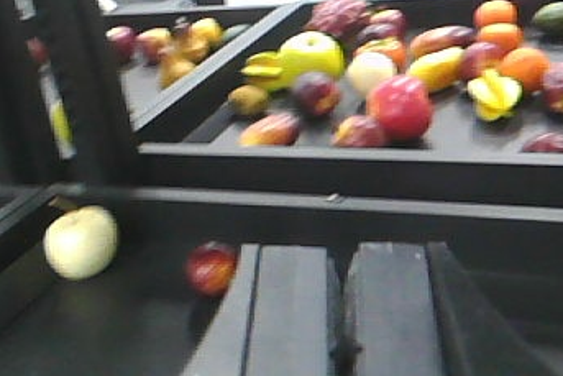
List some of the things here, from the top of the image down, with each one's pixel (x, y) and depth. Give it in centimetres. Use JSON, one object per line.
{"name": "orange fruit", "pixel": [508, 36], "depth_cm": 138.5}
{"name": "red fruit", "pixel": [480, 56], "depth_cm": 126.8}
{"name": "orange fruit", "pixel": [527, 66], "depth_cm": 123.1}
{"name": "red fruit", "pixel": [314, 92], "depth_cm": 127.1}
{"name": "red fruit", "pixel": [402, 105], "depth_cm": 114.0}
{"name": "red fruit", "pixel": [355, 130], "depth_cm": 108.5}
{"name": "red fruit", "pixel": [210, 268], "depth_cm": 87.5}

